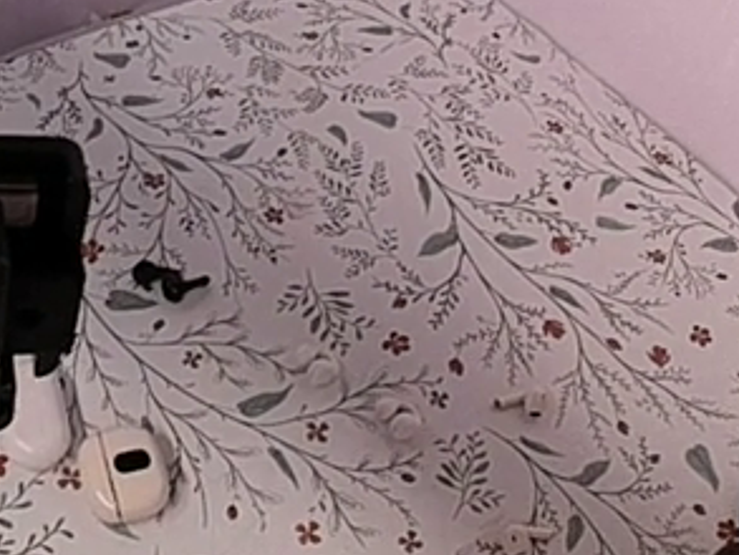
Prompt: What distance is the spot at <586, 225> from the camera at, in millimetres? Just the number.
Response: 614

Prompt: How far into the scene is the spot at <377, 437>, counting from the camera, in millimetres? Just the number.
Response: 486

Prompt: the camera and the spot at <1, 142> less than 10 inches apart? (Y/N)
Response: Y

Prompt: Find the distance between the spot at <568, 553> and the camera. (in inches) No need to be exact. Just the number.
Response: 18

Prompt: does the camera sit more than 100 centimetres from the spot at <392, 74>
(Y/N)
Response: N

